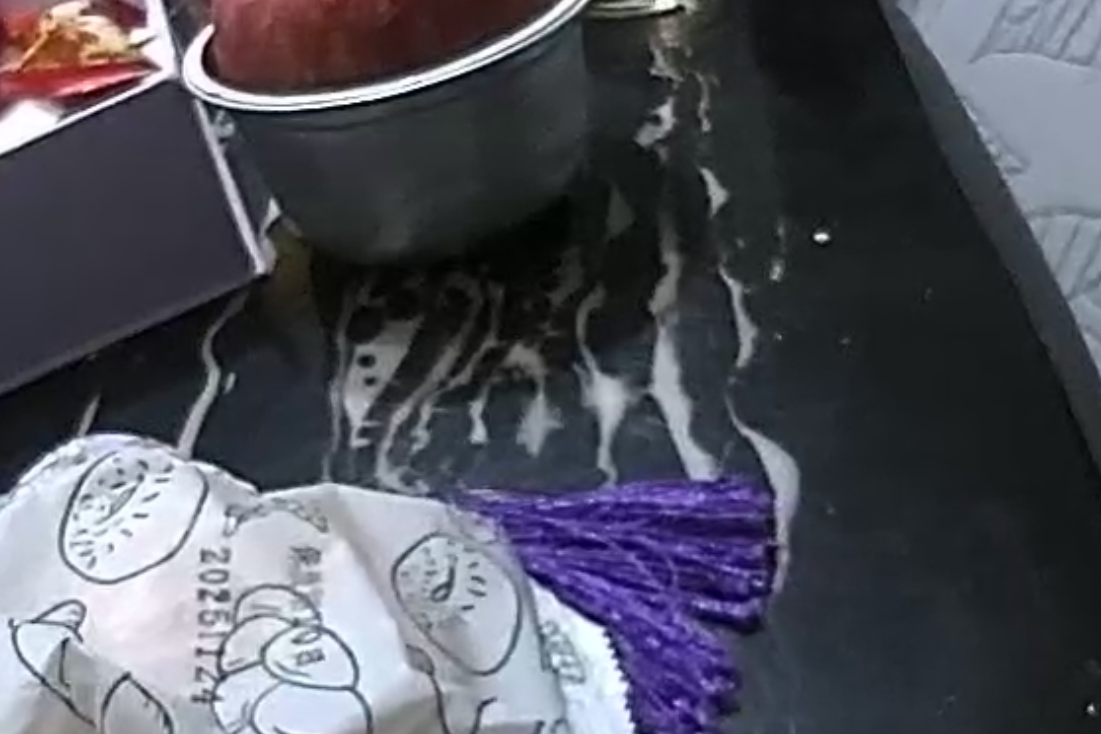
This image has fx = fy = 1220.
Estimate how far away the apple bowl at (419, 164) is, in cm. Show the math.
Physical size ≈ 7.6 cm
Edge pixels: (250, 163), (587, 71)
Size in the image = sqrt((587 - 250)^2 + (163 - 71)^2) = 349 px
Depth = focal length * physical size / size in the image = 1220 * 7.6 / 349 = 26.6 cm
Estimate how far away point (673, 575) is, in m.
0.202
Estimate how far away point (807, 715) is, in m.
0.179
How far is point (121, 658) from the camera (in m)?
0.125
